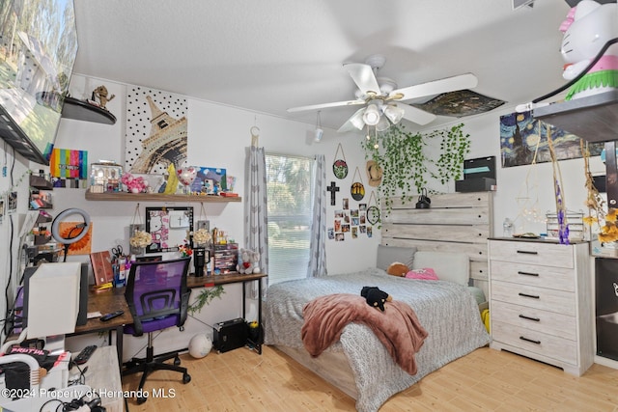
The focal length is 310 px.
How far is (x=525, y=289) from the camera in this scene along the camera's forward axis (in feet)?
9.73

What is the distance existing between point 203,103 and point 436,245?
11.1 feet

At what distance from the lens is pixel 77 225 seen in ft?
8.77

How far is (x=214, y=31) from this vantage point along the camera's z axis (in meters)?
2.11

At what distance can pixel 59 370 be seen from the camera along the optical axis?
1.24 meters

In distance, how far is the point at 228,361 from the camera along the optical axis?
2.98 meters

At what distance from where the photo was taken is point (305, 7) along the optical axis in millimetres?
1856

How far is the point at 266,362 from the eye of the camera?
117 inches

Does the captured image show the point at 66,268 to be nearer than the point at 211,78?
Yes

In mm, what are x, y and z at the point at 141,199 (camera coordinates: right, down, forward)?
(-1502, -61, 2811)

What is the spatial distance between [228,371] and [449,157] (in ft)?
11.9

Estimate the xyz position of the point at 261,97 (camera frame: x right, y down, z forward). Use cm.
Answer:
(-51, -115, 332)

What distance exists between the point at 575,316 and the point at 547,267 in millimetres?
435

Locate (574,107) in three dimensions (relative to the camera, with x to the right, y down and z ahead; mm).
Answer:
(521, -193, 616)

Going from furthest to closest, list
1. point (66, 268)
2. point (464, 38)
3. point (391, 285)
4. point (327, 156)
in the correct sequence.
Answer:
point (327, 156) → point (391, 285) → point (464, 38) → point (66, 268)

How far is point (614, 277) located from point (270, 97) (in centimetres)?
359

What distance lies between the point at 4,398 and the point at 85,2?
200 centimetres

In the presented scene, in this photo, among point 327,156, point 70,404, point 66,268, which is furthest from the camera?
point 327,156

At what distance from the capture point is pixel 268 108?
365 cm

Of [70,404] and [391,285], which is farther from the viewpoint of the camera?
[391,285]

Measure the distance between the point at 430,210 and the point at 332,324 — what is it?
2523 mm

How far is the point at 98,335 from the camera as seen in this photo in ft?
9.12
